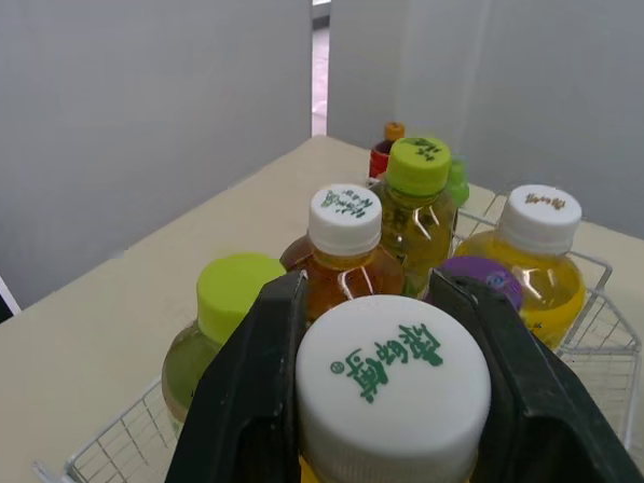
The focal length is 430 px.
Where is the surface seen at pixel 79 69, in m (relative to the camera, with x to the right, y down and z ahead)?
(-0.335, -0.238, 0.591)

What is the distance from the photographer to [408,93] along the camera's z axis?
0.967 m

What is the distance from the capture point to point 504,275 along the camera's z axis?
0.150m

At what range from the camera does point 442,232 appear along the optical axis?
0.230m

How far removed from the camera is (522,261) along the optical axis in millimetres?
186

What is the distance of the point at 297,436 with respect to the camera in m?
0.068

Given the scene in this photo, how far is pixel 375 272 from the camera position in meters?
0.188

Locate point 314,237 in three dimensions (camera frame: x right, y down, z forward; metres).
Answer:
(-0.003, -0.001, 0.179)

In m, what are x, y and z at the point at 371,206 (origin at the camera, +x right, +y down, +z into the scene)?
(0.021, -0.014, 0.175)

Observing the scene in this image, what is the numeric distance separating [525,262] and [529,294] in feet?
0.047

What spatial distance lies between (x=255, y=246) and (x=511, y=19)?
2.619ft

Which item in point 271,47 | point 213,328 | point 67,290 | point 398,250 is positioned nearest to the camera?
point 213,328

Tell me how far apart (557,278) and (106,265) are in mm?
576

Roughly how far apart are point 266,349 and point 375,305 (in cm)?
2.2

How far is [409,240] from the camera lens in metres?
0.227

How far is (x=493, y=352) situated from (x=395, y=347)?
0.051 feet

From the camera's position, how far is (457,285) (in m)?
0.085

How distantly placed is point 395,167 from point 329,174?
0.589m

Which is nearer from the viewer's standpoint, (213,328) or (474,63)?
(213,328)

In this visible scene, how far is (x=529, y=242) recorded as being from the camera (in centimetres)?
17.8

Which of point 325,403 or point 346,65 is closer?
point 325,403

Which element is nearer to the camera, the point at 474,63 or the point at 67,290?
the point at 67,290

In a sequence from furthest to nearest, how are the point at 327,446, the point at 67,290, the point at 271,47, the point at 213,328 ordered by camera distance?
1. the point at 271,47
2. the point at 67,290
3. the point at 213,328
4. the point at 327,446
